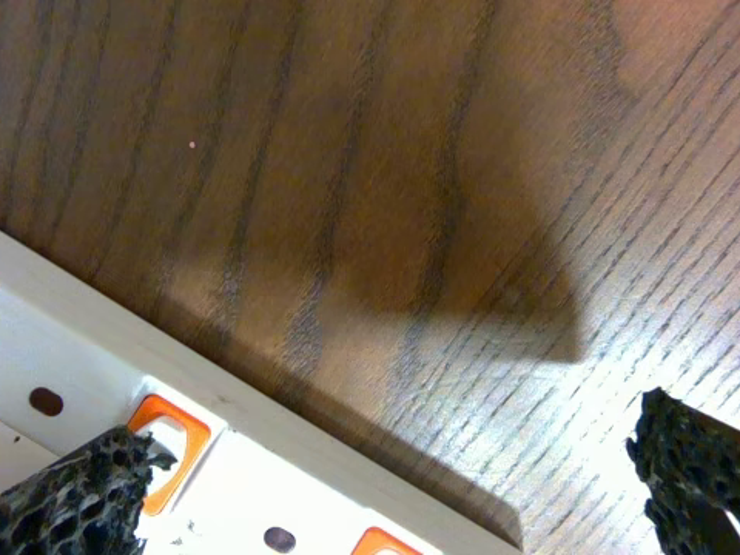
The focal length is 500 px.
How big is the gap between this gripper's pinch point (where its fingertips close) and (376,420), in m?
0.024

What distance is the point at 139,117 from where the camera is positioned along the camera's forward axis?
105 millimetres

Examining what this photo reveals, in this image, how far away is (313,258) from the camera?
0.361ft

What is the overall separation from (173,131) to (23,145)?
34 millimetres

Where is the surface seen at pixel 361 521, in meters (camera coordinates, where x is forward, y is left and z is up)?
(0.104, 0.002, -0.051)

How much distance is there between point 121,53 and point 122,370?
65 mm

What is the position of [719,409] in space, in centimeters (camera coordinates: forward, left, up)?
(11.2, -7.9, -3.0)

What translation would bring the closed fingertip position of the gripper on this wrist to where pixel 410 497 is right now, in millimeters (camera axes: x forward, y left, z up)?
(21, -10, -16)

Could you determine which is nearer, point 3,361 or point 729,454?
point 729,454

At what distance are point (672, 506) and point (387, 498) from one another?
2.17 inches

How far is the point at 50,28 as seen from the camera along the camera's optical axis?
10.2cm

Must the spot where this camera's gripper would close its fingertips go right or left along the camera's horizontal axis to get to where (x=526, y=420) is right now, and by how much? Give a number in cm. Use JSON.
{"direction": "right", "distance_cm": 3.7}

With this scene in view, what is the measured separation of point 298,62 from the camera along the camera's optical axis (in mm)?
100

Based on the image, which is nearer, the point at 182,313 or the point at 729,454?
the point at 729,454

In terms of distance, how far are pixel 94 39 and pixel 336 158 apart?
5.5cm

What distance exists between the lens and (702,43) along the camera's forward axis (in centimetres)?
9.4

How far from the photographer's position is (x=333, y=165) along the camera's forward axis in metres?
0.105

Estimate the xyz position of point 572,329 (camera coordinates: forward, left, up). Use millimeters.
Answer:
(110, -45, -11)

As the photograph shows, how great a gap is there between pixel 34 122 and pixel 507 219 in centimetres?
10.4

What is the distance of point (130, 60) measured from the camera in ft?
0.336

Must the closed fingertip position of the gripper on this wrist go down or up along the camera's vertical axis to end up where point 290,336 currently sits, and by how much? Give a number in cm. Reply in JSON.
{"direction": "up", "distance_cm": 2.1}

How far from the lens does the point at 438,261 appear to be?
0.108 m

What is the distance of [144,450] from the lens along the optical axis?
0.319 feet

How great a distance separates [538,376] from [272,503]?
0.064 m
